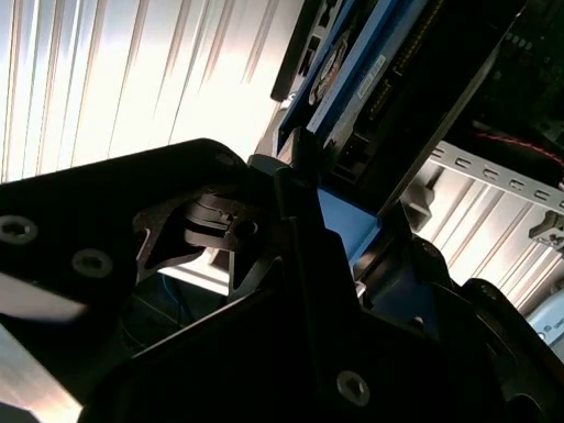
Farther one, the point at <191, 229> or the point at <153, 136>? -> the point at <153, 136>
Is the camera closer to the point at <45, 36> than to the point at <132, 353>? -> no
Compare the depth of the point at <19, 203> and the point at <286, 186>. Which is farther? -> the point at <286, 186>
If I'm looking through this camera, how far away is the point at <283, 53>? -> roughly 17.4 inches
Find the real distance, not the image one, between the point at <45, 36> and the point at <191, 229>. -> roughly 18.0 inches
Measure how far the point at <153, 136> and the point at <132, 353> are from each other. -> roughly 18.2 inches
